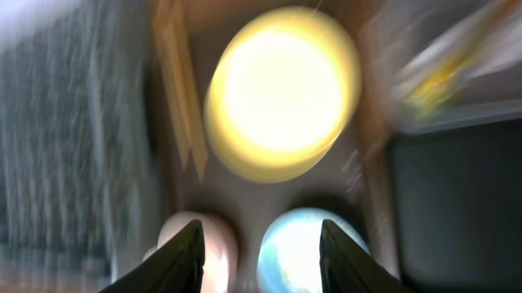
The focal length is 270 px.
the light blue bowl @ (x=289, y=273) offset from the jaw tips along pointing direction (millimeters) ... 150
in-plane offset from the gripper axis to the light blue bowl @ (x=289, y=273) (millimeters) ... 35 to the right / 197 down
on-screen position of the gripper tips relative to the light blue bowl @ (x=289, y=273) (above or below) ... above
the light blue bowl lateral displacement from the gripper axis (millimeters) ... 35 to the right
